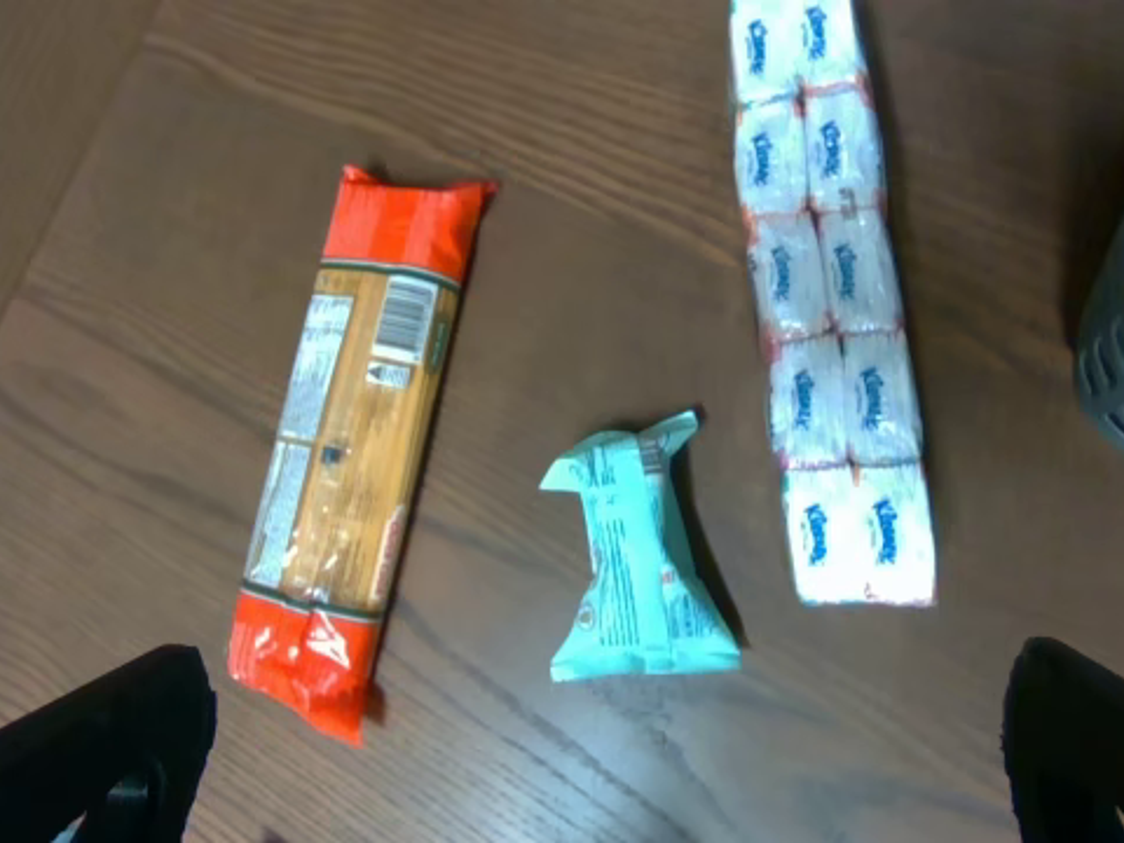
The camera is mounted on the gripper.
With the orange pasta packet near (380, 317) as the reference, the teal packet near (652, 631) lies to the right in the picture.
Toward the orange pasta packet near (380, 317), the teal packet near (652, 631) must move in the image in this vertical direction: up.
